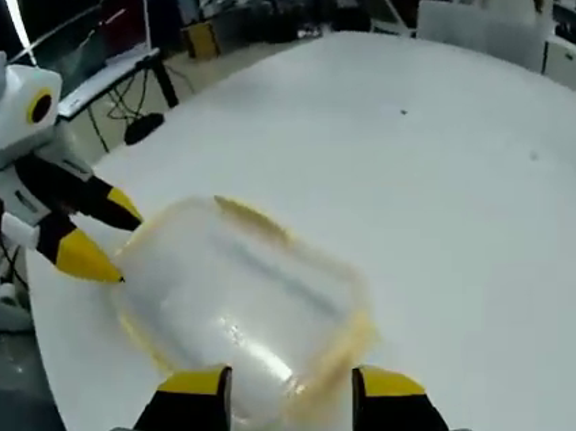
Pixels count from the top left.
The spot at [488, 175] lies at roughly 0.275 m from the camera.
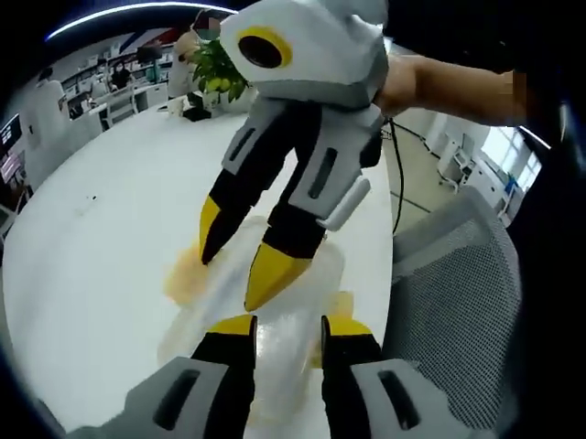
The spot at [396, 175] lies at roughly 2.229 m from the camera.
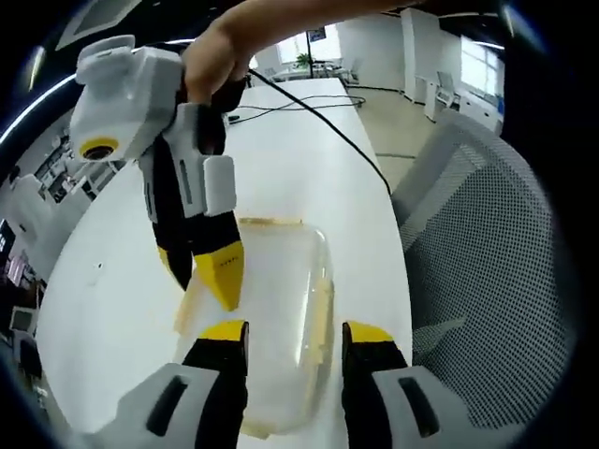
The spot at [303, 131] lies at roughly 0.485 m from the camera.
